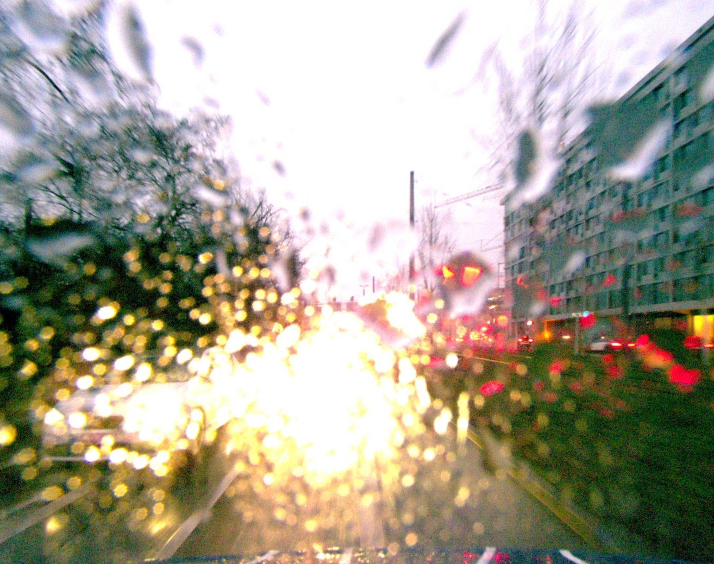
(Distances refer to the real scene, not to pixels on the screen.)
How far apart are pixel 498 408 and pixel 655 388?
609 cm

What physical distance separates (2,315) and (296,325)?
59.0 metres

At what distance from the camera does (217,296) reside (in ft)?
90.6

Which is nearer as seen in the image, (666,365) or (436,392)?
(436,392)

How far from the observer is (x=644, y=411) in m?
7.96

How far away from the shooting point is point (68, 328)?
483 inches

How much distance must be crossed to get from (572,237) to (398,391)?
67.6 meters

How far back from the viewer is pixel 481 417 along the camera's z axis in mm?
7158

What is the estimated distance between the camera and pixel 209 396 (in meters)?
6.02

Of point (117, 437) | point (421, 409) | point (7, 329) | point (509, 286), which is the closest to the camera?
point (117, 437)

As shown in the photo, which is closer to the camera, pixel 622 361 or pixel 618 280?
pixel 622 361

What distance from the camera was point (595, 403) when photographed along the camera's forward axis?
8.87 m

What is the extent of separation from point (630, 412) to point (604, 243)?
6094 centimetres

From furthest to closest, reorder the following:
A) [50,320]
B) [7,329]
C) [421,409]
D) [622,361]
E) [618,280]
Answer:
[618,280], [622,361], [50,320], [7,329], [421,409]

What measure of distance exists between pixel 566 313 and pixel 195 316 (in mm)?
63399

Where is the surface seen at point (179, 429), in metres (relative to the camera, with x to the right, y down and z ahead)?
(-2.19, 1.83, 4.96)

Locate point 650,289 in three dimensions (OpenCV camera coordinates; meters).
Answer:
(34.60, 1.06, 50.71)

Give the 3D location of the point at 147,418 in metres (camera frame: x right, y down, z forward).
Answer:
(-2.49, 1.62, 4.79)

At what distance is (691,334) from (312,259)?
42.2m

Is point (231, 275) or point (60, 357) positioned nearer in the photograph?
point (60, 357)

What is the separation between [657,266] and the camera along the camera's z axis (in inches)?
1965

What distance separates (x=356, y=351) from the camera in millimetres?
14822

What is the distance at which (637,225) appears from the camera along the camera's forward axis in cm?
5374
